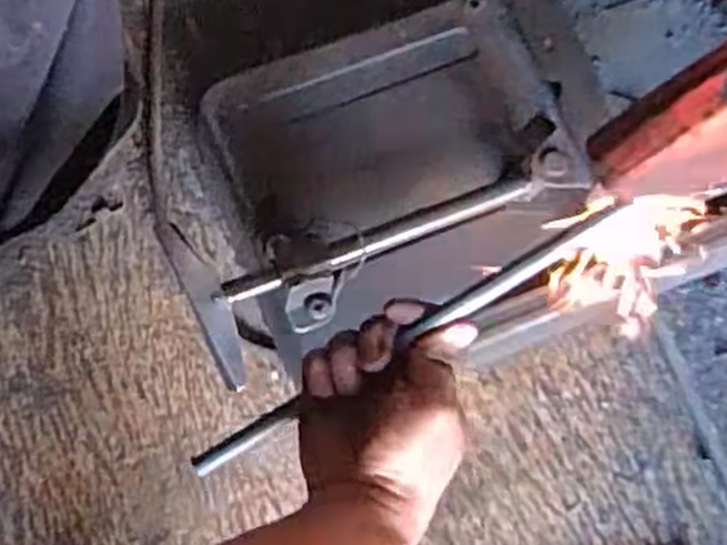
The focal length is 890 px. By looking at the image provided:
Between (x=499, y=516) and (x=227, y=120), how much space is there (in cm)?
35.1

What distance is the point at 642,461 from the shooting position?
27.64 inches

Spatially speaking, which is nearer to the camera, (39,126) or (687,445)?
(39,126)

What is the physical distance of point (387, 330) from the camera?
48.2 cm

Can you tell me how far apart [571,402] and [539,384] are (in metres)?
0.027

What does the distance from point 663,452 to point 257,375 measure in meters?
0.305

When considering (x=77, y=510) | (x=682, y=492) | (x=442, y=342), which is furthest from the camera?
(x=682, y=492)

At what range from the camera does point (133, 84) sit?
711mm

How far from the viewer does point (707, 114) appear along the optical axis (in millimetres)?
310

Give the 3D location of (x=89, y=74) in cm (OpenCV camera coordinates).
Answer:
(-16.1, -11.6, 50.3)

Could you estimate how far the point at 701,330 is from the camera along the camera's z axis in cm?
73.0

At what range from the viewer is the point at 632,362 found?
2.351ft

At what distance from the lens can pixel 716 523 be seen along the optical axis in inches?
27.43

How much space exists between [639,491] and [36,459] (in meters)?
0.442

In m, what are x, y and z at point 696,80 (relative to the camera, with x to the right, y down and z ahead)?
(0.108, -0.064, 0.314)

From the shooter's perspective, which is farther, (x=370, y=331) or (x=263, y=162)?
(x=263, y=162)

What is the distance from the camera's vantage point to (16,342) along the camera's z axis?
2.148 ft

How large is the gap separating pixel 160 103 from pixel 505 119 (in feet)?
0.893

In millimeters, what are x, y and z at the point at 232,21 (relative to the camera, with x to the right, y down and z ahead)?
(-112, -213, 740)

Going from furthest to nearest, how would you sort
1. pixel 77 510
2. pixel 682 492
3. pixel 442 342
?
1. pixel 682 492
2. pixel 77 510
3. pixel 442 342

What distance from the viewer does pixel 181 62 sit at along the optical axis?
72.2cm

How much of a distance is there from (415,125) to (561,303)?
0.162 metres

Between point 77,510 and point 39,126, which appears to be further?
point 77,510
